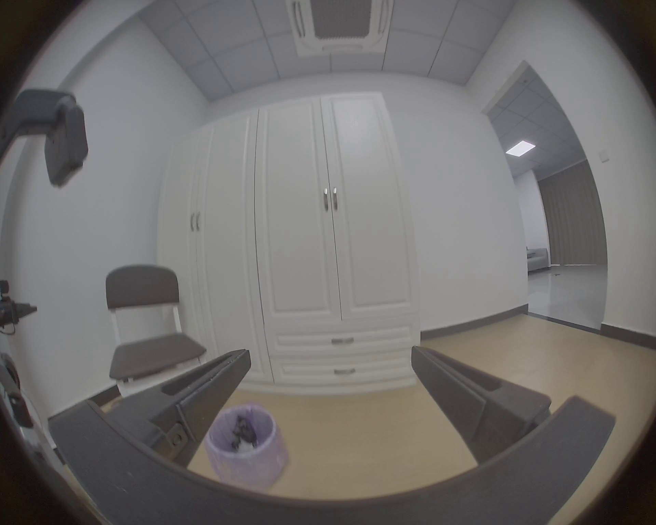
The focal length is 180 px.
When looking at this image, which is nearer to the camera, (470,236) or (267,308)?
(267,308)

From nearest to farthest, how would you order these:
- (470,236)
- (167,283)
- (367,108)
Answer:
(167,283)
(367,108)
(470,236)

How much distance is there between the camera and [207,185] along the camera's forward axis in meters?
0.885

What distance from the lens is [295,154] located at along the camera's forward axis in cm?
85.5

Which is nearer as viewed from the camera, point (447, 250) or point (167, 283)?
point (167, 283)

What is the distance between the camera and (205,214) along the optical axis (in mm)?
884

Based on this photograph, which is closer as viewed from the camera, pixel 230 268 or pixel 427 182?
pixel 230 268

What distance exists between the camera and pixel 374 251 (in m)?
0.831

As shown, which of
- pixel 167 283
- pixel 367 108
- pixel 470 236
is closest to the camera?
pixel 167 283

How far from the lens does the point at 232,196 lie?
874 mm

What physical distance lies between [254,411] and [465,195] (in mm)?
2045

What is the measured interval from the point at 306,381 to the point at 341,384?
18.7cm

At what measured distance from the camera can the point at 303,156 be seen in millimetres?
852

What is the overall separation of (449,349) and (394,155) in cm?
139.1

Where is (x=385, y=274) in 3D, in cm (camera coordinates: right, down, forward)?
(27.7, 5.5, 82.8)

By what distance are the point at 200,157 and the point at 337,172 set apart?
91.7cm

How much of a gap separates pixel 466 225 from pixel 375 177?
3.520 ft

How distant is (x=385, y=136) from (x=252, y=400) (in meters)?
1.645

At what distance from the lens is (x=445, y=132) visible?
50.89 inches

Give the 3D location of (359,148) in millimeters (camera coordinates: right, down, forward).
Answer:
(172, -606, 834)

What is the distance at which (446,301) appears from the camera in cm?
130.8

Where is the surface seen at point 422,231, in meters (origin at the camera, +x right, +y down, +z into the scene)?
(0.768, -0.255, 1.320)

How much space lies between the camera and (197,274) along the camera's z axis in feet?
2.906
